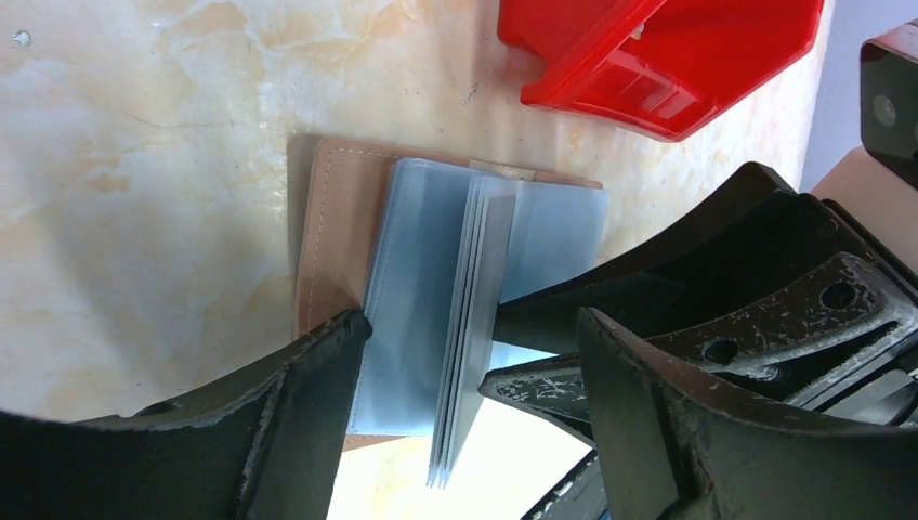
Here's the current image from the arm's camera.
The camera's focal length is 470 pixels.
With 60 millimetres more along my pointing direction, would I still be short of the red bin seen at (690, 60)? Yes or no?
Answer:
yes
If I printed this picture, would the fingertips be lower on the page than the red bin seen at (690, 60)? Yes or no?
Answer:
yes
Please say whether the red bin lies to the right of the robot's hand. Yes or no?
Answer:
yes
